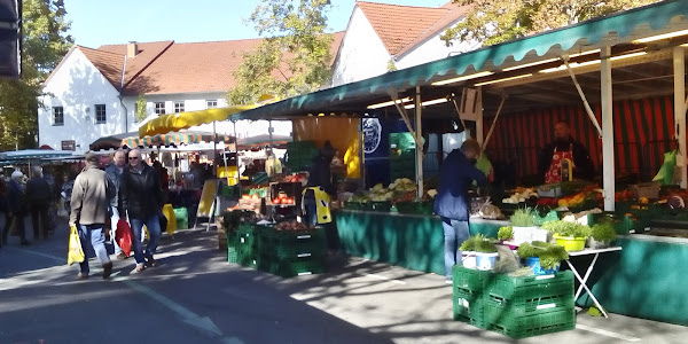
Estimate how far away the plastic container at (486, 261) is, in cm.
657.0
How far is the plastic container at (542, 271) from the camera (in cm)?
638.3
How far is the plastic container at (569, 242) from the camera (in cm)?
652.3
